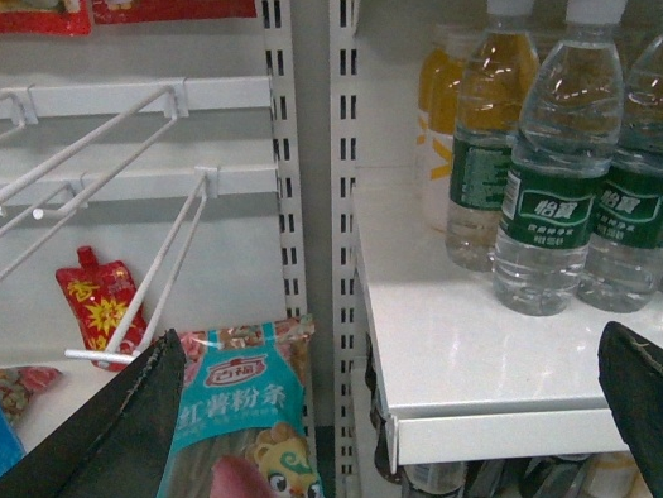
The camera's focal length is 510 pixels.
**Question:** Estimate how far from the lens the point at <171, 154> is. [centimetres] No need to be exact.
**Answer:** It's roughly 56 centimetres from the lens.

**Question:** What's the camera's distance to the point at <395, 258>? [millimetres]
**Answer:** 470 millimetres from the camera.

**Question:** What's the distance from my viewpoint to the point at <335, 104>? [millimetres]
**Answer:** I'd estimate 561 millimetres.

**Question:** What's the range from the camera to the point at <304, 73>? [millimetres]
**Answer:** 560 millimetres or so.

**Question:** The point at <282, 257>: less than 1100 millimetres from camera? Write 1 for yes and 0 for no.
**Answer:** 1

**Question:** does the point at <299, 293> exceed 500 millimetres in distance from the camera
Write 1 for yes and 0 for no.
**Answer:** 1

